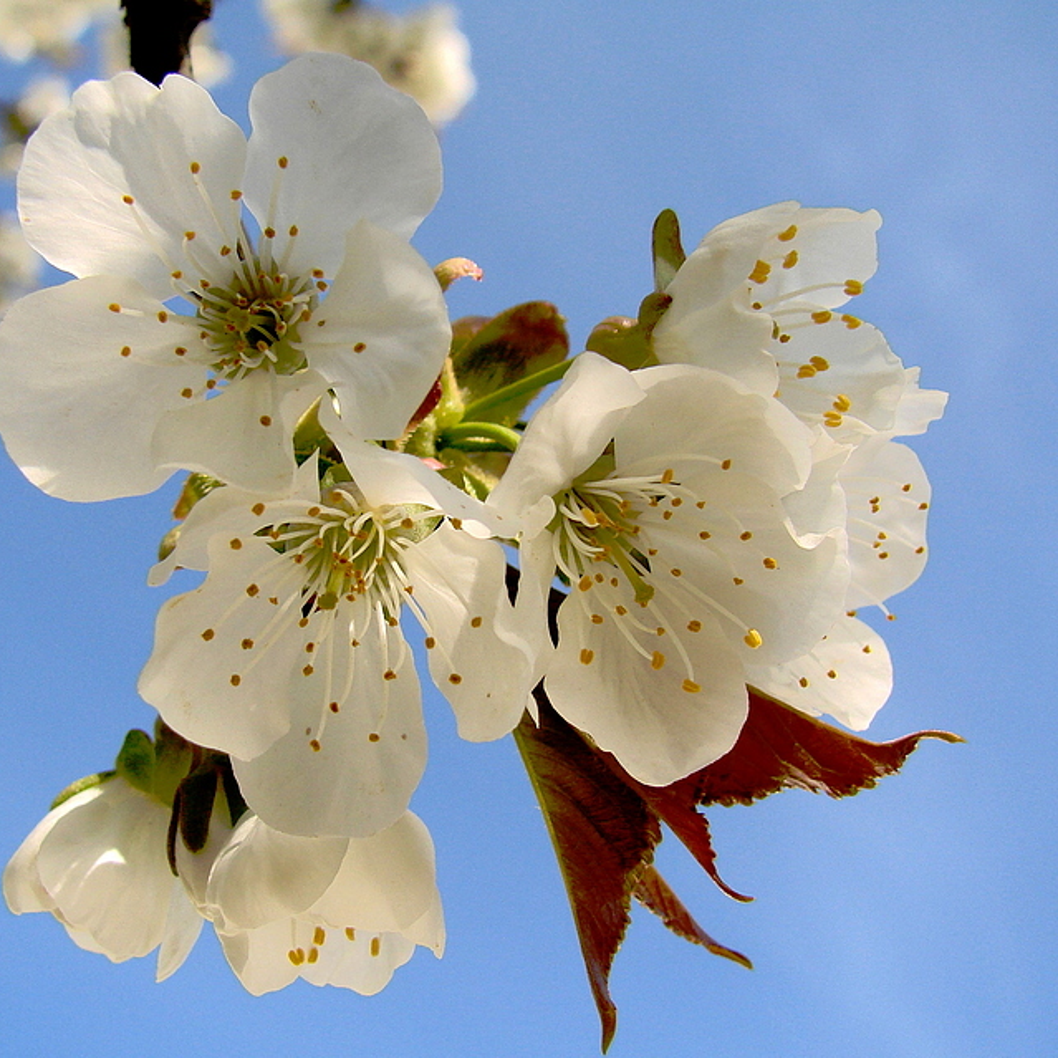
**How far off is the green leaf @ (507, 356) from whoever took this picture, in millimetres?**
About 83 millimetres.

**How far off is the green stem @ (515, 389) from whoever took this picture, in millimetres?**
About 81 millimetres.

**How far off is the flower cluster @ (423, 505) from whoever took this picture, in millimetres?**
About 74 millimetres.

**How far off is the spot at pixel (341, 320) from whoever took this picture, in millimetres?**
About 74 millimetres.

**How far off is the flower center @ (353, 550) from whoever took this picture, in millimetres?**
About 79 millimetres.

